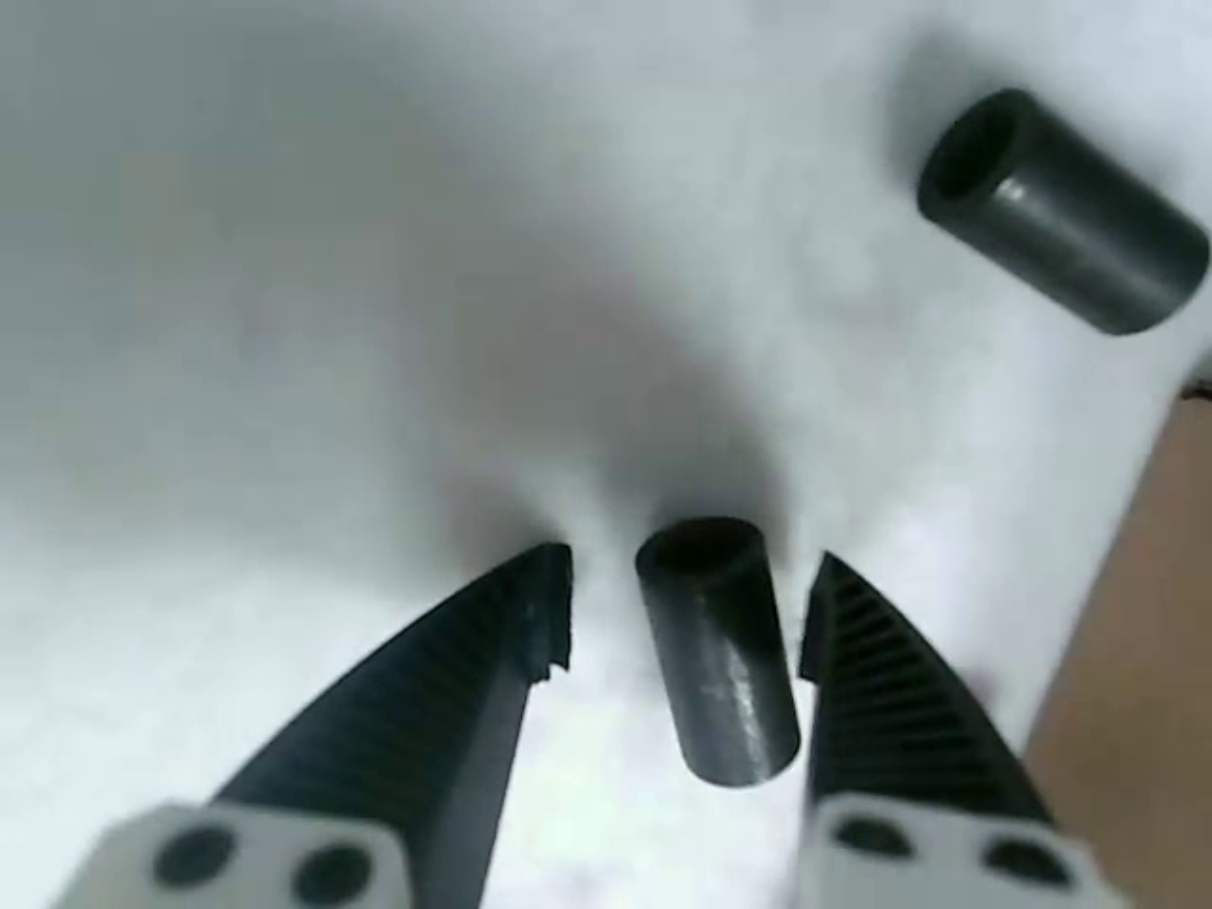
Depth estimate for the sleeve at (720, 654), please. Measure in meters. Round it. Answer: I'd estimate 0.11 meters.
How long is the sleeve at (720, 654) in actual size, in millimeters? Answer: About 37 millimeters.
